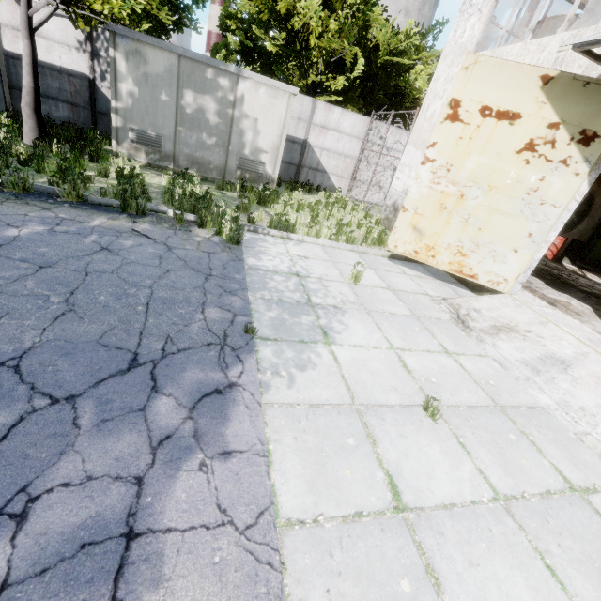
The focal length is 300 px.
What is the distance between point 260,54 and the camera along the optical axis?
14406 mm

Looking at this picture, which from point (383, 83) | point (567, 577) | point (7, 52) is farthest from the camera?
point (383, 83)

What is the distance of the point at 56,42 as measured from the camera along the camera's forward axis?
35.6ft

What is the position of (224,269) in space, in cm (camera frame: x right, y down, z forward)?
(-126, -53, 503)

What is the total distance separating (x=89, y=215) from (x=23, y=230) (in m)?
1.21

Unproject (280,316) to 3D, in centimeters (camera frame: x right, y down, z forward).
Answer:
(-28, 23, 420)

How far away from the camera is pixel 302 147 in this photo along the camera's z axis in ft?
46.9

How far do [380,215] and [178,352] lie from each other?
10.6 m

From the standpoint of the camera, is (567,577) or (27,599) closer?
(27,599)

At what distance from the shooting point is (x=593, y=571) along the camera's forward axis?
2.28 meters

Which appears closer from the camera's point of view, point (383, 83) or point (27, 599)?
point (27, 599)

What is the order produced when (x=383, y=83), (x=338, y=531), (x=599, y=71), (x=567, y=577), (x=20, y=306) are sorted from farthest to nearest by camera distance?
1. (x=383, y=83)
2. (x=599, y=71)
3. (x=20, y=306)
4. (x=567, y=577)
5. (x=338, y=531)

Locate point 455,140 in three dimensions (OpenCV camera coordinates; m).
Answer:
(3.09, -3.18, 5.98)

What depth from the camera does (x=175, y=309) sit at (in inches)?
146

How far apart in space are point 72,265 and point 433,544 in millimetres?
4874

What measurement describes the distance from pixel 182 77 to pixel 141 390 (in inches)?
404

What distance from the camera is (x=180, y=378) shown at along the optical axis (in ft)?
9.25

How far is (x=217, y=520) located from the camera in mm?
1926

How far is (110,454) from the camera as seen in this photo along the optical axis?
2100mm

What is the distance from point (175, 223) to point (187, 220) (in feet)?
1.43

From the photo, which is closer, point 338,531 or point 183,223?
point 338,531

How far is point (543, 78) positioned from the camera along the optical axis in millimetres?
5211

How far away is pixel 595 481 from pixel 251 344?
3.87 meters
